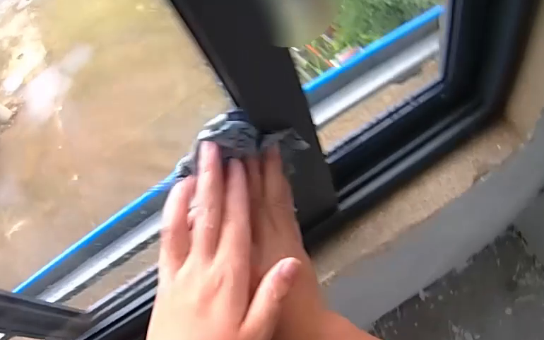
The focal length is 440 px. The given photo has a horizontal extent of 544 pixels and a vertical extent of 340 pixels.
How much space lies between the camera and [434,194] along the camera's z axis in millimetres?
538

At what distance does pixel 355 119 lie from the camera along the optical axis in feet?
2.034

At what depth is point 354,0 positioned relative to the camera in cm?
527.3

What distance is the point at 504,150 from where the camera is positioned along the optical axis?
0.546 m

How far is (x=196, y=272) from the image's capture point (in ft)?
0.951

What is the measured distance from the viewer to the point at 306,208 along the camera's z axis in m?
0.504
